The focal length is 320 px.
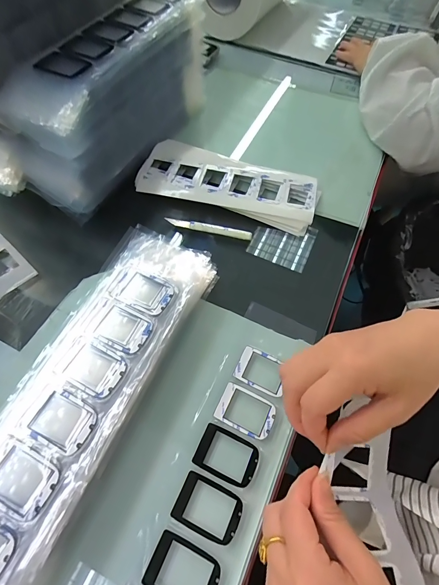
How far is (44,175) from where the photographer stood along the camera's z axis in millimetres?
366

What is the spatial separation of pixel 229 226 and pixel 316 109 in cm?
33.5

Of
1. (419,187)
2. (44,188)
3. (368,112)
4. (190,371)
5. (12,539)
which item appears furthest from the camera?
(419,187)

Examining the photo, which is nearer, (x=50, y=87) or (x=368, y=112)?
(x=50, y=87)

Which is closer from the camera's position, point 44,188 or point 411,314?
point 411,314

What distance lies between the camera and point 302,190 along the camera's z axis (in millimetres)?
418

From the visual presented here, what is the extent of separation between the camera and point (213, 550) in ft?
0.783

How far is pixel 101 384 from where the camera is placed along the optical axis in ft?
0.813

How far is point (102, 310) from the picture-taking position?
0.279 metres

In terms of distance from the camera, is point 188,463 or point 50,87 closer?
point 188,463

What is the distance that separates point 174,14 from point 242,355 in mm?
425

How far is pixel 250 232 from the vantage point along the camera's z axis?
38.9 centimetres

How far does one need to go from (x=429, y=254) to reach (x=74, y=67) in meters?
0.925

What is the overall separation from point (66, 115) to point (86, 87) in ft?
0.114

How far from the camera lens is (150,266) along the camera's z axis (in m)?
0.304

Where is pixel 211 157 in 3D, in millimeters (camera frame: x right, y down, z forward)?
(-11, -191, 448)

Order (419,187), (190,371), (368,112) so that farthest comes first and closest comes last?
(419,187) → (368,112) → (190,371)

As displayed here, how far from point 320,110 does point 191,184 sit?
31.0cm

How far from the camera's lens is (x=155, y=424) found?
27.7cm

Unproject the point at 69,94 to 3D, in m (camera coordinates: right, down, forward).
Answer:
(-0.147, -0.194, 0.309)

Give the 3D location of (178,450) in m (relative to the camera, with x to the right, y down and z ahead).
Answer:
(-0.035, 0.136, 0.271)

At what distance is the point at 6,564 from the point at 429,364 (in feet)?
0.974

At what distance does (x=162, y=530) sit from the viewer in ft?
0.796
